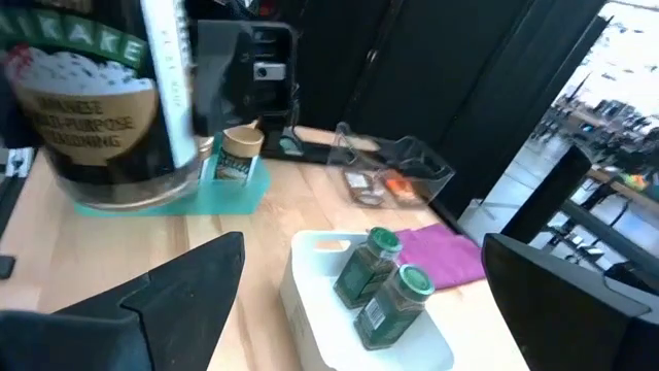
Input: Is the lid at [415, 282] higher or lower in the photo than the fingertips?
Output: Lower.
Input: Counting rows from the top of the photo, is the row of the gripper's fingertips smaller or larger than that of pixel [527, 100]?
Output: Larger.
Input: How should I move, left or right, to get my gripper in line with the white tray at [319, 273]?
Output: Left.
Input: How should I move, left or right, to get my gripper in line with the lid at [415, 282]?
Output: Right.
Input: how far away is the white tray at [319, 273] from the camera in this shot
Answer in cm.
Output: Approximately 46.3 cm.
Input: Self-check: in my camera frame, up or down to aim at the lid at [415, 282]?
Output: Down.
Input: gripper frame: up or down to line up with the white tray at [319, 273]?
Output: Down.
